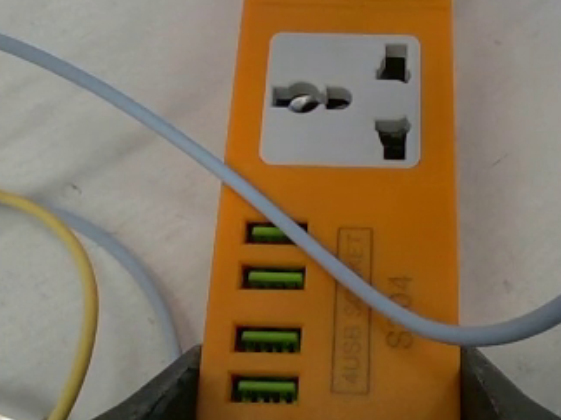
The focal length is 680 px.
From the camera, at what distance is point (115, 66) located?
19.4 cm

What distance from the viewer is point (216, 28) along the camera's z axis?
19.7 cm

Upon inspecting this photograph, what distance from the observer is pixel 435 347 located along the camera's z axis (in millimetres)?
122

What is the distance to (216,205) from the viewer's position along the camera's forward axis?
0.174 meters

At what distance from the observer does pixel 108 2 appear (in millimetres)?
204

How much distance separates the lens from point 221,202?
0.141m

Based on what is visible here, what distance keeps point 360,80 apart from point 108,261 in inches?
2.95

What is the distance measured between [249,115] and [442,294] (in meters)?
0.056

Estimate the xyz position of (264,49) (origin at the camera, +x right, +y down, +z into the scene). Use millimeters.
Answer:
(-3, -35, 153)

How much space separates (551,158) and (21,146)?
0.138 metres

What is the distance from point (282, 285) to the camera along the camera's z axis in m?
0.134

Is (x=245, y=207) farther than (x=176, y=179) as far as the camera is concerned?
No

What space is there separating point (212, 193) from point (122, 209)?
0.023 metres

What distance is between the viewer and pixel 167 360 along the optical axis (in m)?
0.159

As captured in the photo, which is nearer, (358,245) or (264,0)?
(358,245)

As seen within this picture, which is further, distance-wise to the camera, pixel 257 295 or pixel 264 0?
pixel 264 0

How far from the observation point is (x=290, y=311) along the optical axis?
129 millimetres

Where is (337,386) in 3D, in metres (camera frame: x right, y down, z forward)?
(0.010, 0.032, 0.122)

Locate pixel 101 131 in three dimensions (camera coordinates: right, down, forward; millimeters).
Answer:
(-46, -20, 186)

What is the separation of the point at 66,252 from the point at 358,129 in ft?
0.259

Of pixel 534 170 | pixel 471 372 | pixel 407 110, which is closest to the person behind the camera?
pixel 471 372

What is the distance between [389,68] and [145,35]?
7.9 centimetres

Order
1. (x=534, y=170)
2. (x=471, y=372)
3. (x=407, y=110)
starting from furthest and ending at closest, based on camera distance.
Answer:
(x=534, y=170) > (x=407, y=110) > (x=471, y=372)
